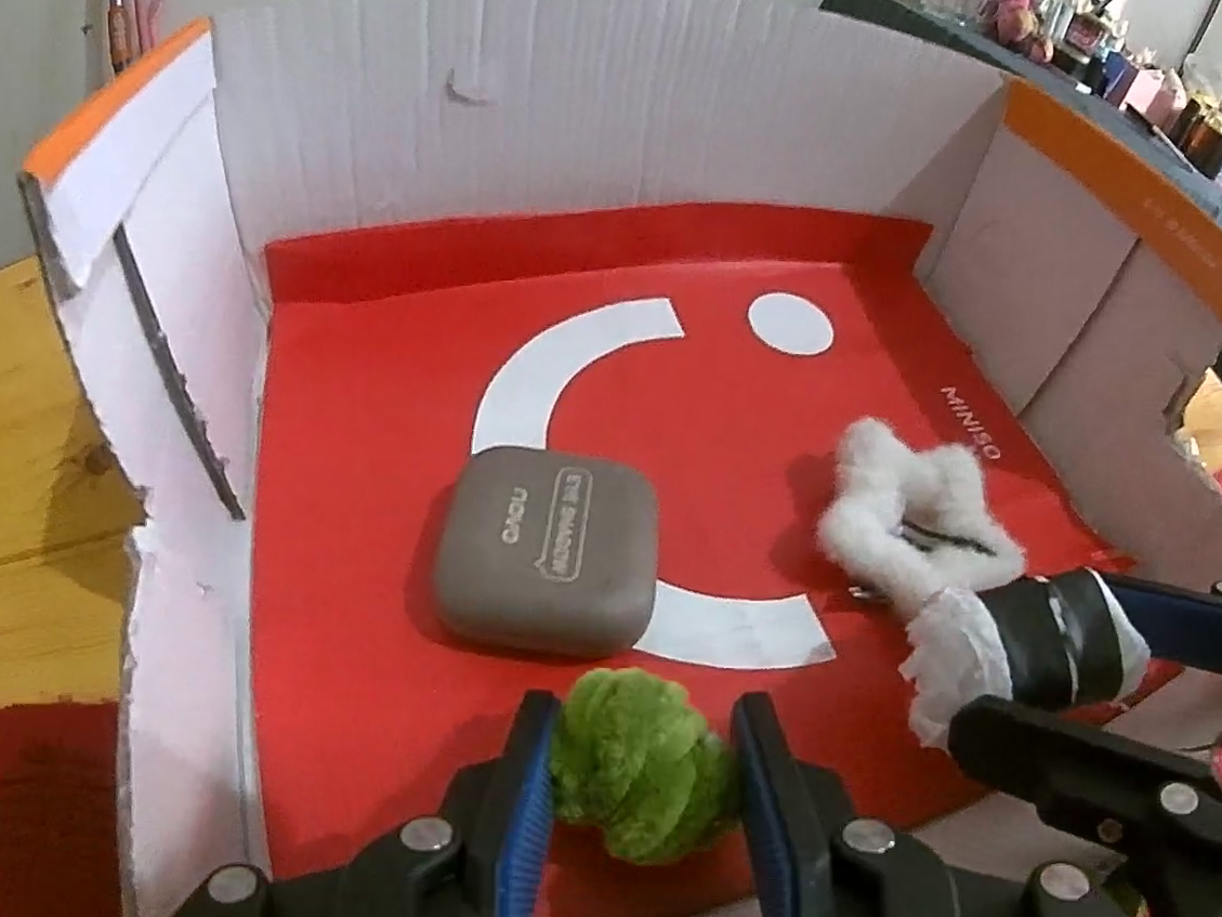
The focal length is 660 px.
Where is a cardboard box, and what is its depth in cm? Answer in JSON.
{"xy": [1092, 293], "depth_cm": 18.3}
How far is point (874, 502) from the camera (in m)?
0.17
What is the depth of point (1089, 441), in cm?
20.0
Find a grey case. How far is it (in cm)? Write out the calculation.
Location: (546, 562)
Endpoints: (442, 536), (656, 567)
Apparent size = √((656 − 442)² + (567 − 536)²) = 216 px
Real size ≈ 4.7 cm
Depth = focal length × real size ÷ apparent size = 660 × 4.7 ÷ 216 = 14.4 cm
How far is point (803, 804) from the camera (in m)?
0.09
